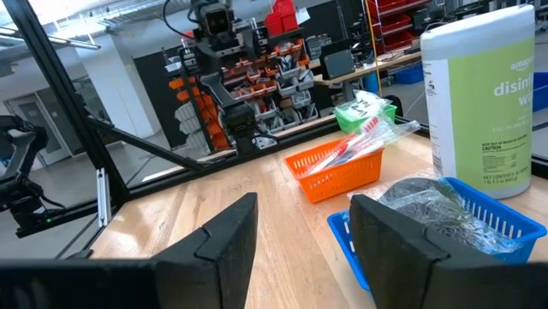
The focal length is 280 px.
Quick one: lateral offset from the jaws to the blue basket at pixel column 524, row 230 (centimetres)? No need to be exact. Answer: right: 19 cm
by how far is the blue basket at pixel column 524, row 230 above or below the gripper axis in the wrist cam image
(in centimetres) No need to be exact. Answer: down: 8 cm
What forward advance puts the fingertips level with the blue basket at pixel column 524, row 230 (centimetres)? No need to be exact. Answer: 10 cm
